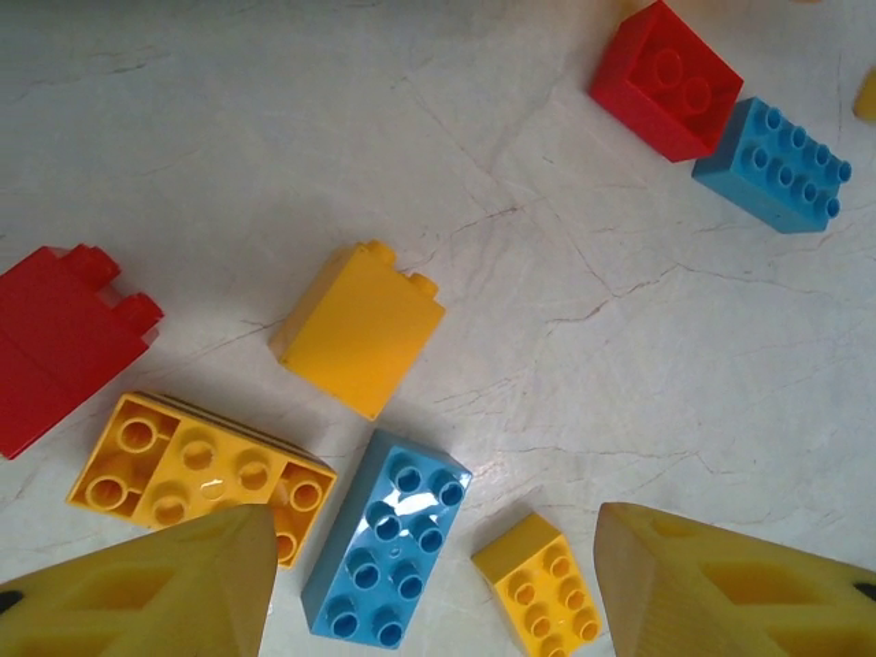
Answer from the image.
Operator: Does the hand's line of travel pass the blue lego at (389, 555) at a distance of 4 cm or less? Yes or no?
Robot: No.
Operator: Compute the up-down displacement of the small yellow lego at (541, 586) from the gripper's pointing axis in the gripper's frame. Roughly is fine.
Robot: Down 10 cm.
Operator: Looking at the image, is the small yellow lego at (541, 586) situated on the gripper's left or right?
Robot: Right.
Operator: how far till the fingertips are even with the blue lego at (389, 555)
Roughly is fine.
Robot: 5 cm.
